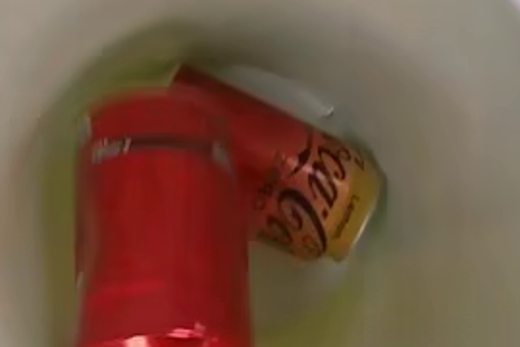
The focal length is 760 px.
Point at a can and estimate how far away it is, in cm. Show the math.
Pixel: (162, 220)
Opposite edges: (76, 258), (248, 262)
Apparent size = √((248 − 76)² + (262 − 258)²) = 172 px
Actual size ≈ 6.7 cm
Distance from the camera = focal length × actual size / apparent size = 760 × 6.7 / 172 = 29.6 cm
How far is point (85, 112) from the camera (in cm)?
31.7
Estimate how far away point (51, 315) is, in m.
0.295
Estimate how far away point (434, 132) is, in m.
0.315
